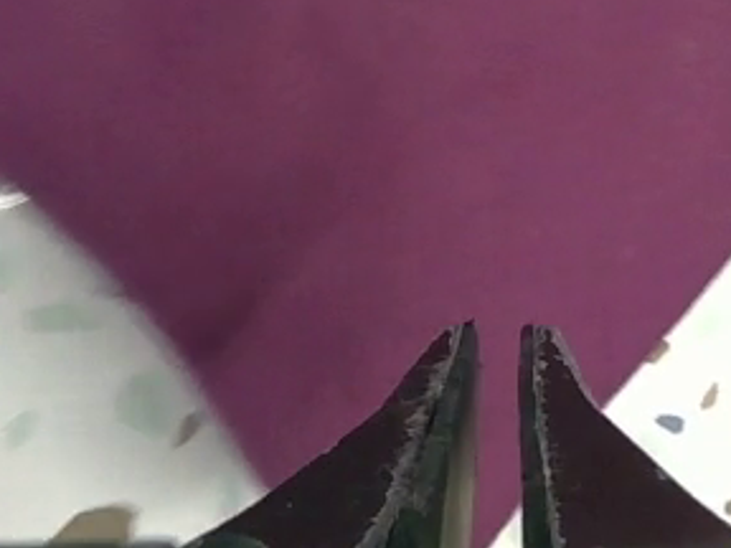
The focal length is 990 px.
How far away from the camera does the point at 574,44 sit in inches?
7.75

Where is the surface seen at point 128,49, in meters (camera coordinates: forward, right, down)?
(0.169, -0.038, -0.037)

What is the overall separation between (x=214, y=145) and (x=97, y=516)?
10.8 cm

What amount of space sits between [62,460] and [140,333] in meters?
0.031

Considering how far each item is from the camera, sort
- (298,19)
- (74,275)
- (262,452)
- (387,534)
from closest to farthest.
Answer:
(387,534) < (298,19) < (262,452) < (74,275)

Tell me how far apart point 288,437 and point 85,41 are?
0.267 ft

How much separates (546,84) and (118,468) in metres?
0.130

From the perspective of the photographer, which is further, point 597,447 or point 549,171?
point 549,171

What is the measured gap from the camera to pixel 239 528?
84mm

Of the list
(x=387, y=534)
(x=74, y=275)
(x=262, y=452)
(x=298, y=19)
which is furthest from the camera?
(x=74, y=275)

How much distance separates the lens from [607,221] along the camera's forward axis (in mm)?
215

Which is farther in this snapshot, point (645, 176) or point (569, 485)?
point (645, 176)

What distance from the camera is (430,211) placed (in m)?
0.194

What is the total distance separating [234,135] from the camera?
175 mm

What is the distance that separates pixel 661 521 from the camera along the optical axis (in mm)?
77

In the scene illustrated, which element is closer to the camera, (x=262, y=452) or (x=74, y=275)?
(x=262, y=452)

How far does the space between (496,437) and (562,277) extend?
0.037 metres

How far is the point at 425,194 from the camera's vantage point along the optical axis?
193 mm

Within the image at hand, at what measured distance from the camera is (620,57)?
0.203 metres

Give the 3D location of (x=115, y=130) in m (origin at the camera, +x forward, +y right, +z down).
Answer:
(0.170, -0.040, -0.024)

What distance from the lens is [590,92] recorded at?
7.94 inches

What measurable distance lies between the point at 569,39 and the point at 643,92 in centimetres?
2.4

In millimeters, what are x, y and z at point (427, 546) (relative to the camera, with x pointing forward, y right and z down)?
(98, 6, 26)
